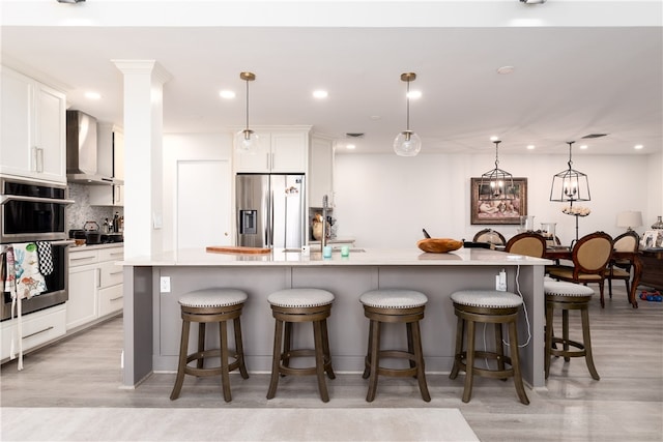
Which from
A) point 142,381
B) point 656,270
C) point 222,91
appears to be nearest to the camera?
point 142,381

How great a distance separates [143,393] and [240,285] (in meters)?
0.92

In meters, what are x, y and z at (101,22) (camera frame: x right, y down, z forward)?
(-1.46, -1.26, 2.47)

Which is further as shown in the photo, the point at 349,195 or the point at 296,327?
the point at 349,195

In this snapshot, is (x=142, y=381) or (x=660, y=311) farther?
(x=660, y=311)

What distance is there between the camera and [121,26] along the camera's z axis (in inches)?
97.3

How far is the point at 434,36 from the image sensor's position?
2596mm

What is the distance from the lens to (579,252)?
471 centimetres

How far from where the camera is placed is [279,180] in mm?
5258

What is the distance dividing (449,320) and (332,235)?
3.85 meters

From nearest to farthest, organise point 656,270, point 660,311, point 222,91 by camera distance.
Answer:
point 222,91 → point 660,311 → point 656,270

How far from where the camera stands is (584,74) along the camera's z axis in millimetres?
3227

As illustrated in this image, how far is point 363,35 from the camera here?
2.59 meters

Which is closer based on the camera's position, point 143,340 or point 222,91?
point 143,340

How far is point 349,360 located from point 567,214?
19.7ft

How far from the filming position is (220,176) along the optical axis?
545cm

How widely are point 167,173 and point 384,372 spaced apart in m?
4.37

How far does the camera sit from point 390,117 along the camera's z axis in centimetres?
461

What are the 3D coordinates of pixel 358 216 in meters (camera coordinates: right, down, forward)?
(0.50, -0.08, 7.06)

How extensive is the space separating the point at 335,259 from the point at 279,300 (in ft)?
1.59

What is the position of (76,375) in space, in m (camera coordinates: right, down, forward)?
(-1.84, 1.11, 2.81)

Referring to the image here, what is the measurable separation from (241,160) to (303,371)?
3.54 m

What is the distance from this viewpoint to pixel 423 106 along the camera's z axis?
4.14m
